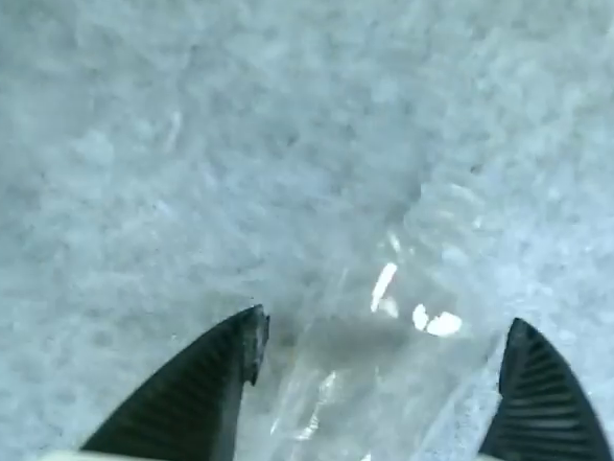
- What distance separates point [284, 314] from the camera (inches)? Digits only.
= 5.4
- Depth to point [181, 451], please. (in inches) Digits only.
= 3.2
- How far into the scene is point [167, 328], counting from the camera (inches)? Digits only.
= 5.7
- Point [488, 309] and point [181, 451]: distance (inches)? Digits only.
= 3.5
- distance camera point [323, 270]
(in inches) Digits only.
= 5.1
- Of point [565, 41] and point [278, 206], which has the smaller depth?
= point [565, 41]
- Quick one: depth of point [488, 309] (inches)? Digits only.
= 5.2
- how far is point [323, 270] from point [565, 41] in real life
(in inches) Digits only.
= 3.0
